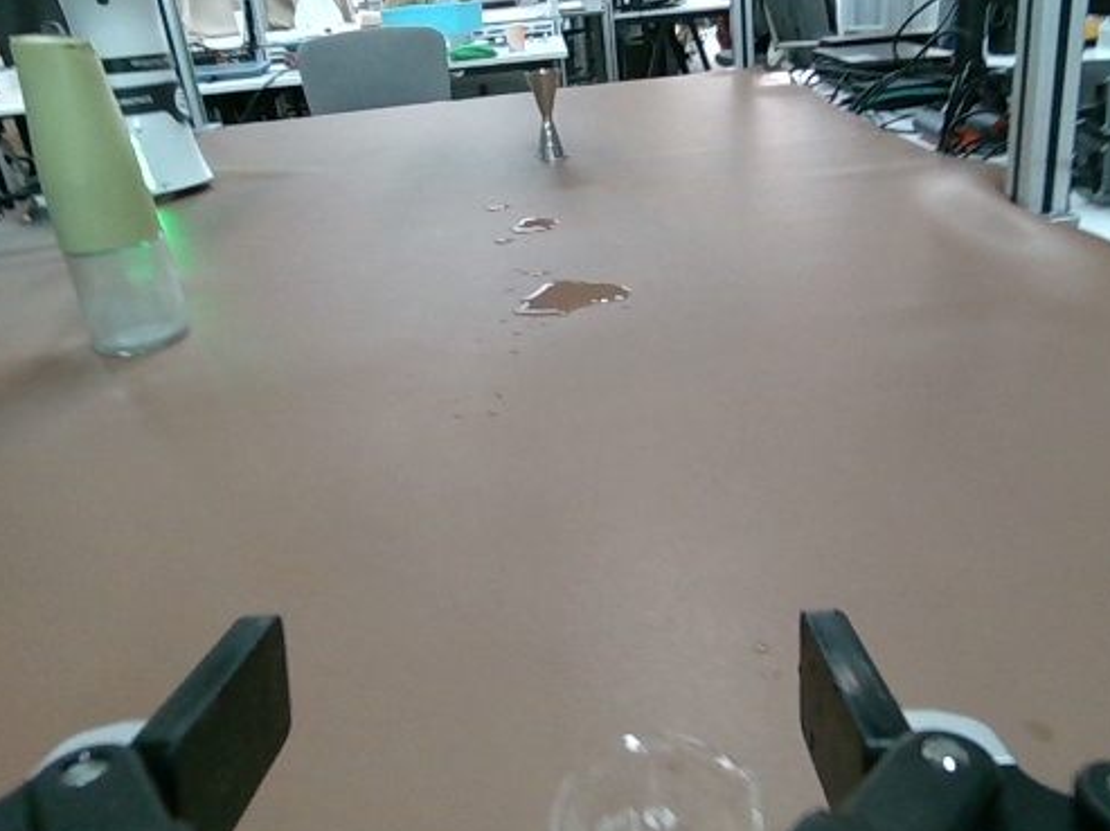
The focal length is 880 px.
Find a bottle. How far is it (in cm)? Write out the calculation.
Pixel: (93, 190)
Opposite edges: (46, 34), (147, 352)
Apparent size = sqrt((147 - 46)^2 + (352 - 34)^2) = 334 px
Physical size: about 23.6 cm
Depth = focal length * physical size / apparent size = 880 * 23.6 / 334 = 62.2 cm
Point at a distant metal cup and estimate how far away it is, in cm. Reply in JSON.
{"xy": [548, 118], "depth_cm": 123.5}
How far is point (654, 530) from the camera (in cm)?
40.9
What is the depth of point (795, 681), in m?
0.32
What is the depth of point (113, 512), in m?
0.46
